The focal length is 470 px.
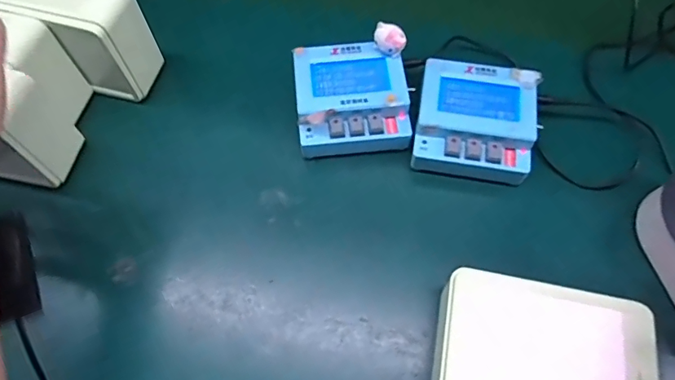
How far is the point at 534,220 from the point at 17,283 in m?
0.41

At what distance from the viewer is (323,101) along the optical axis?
423mm

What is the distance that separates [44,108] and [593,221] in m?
0.49

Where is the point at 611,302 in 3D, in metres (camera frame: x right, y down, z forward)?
(0.194, 0.079, 0.337)

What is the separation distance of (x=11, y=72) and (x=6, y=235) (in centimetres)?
14.5

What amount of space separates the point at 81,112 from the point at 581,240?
47.9 cm

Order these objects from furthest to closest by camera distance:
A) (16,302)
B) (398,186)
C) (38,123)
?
(398,186)
(38,123)
(16,302)

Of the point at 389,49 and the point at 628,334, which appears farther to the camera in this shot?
the point at 389,49

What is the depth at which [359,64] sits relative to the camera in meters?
0.45

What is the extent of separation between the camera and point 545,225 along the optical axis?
1.424ft

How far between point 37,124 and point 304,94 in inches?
8.87

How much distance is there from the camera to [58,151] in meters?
0.42

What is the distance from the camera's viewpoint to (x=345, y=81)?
437mm

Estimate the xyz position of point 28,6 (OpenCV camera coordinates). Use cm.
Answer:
(-26.4, -15.8, 40.3)

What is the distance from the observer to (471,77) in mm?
431

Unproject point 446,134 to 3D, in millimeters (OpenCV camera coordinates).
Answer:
(96, -50, 418)

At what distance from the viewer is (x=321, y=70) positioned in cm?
44.4

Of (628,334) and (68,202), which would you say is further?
(68,202)

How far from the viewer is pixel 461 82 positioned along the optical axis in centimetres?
42.9

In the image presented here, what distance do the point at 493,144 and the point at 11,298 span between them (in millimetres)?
375

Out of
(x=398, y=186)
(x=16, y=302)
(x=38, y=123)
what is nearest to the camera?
(x=16, y=302)

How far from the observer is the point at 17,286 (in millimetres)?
303
